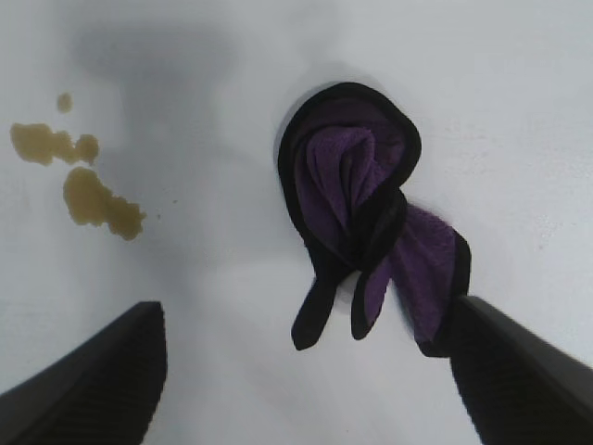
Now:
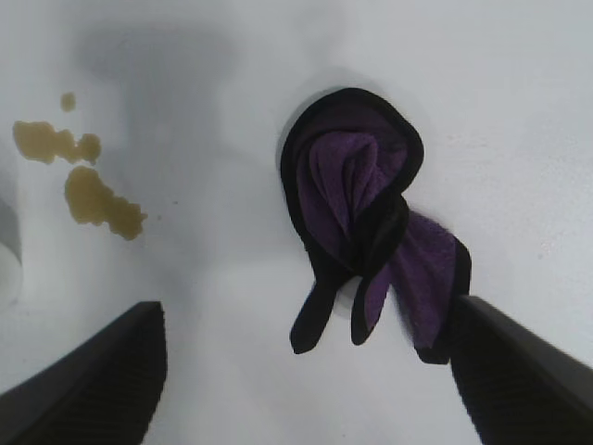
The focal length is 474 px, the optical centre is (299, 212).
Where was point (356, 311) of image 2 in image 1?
[356, 306]
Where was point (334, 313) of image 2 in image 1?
[335, 309]
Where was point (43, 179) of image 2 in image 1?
[41, 181]
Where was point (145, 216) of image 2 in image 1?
[144, 216]
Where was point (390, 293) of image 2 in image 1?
[390, 287]
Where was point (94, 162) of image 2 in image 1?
[92, 163]
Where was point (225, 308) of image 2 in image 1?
[226, 305]
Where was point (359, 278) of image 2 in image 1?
[359, 273]
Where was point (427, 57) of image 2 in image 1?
[423, 49]
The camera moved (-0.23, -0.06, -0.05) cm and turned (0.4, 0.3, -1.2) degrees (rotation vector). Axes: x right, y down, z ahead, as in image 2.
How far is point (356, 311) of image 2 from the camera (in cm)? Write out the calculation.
Same point in image 1: (356, 306)
Lens distortion: small
Corrected for the turn = (356, 306) rotated by (-0.4, -0.3, 1.2) degrees = (352, 311)
Shift in x = 352 - 356 = -4 px, too small to triangulate
Estimated depth: about 24.4 cm
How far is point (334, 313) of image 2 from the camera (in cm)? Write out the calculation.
Same point in image 1: (335, 309)
Lens distortion: small
Corrected for the turn = (335, 309) rotated by (-0.4, -0.3, 1.2) degrees = (330, 313)
Shift in x = 330 - 334 = -4 px, too small to triangulate
Estimated depth: about 28.0 cm
